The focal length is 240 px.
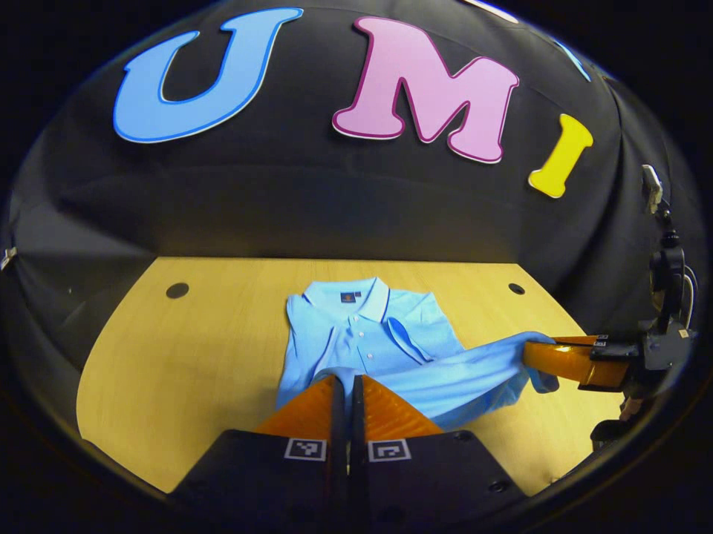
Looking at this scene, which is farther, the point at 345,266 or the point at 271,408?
the point at 345,266

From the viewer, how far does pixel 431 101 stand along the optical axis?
284 mm

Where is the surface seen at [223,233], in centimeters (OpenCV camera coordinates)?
(-26.9, -7.9, 43.3)

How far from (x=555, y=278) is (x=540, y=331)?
47.7 cm

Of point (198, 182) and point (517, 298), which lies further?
point (517, 298)

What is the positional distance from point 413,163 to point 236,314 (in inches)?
16.57

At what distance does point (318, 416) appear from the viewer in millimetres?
85

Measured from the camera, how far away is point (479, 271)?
1.952 ft

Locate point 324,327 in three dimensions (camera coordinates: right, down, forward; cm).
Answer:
(-5.5, 11.6, 39.4)

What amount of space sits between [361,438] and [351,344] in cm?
30.6

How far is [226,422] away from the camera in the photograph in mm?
198

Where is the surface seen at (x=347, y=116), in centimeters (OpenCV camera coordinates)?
(-1.3, -25.4, 28.9)

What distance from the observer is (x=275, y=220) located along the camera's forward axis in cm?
43.1

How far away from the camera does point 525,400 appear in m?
0.252

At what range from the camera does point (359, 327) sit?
40.4cm

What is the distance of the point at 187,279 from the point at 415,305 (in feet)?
1.597

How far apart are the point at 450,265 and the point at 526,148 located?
401 millimetres

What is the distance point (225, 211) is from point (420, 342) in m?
0.433

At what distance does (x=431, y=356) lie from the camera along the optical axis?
340 millimetres

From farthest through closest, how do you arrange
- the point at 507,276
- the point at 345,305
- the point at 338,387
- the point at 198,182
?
the point at 507,276 → the point at 345,305 → the point at 198,182 → the point at 338,387

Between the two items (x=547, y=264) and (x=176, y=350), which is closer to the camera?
(x=176, y=350)

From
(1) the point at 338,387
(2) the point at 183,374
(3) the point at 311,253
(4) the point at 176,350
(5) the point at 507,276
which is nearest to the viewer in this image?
(1) the point at 338,387

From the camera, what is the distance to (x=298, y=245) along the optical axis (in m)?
0.496
